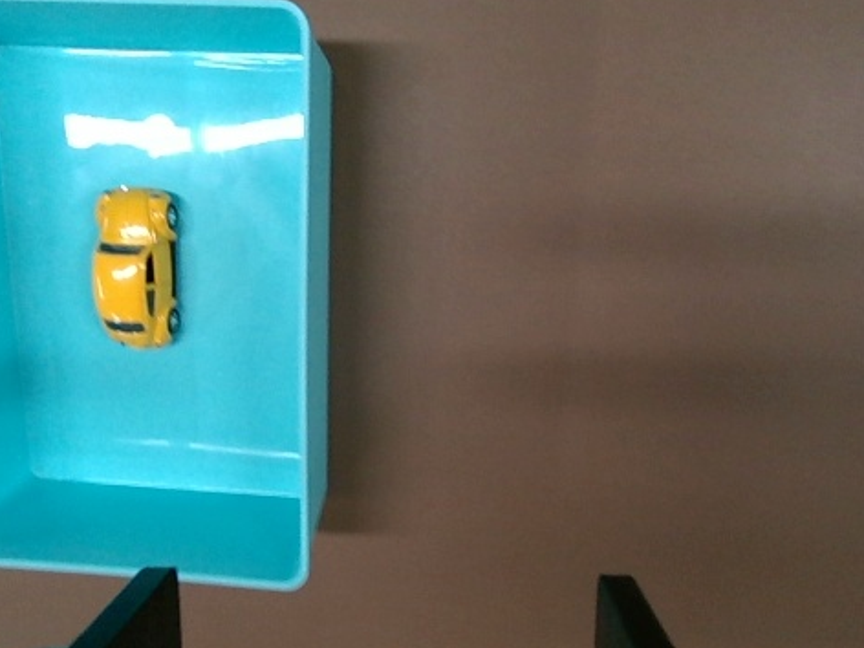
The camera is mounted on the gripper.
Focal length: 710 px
Estimate how much forward motion is left before the fingertips draw even with the smooth teal plastic bin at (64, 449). Answer in mm. Don't use digits. Answer: Three hundred forty-six millimetres
How far does the arm still need to advance before the fingertips are even with the yellow beetle car in mm? Don't use digits. Answer: Two hundred eighty-eight millimetres
Relative to the claw's center line in the wrist camera, how far up or down is the yellow beetle car in mm? Don't use digits. Answer: Up: one hundred seventeen millimetres
How far should you strafe to line up with the smooth teal plastic bin in mm? Don't use digits. Answer: Left: two hundred fifty-nine millimetres
Looking at the image, does the yellow beetle car sit to the right of the end effector? Answer: Nope
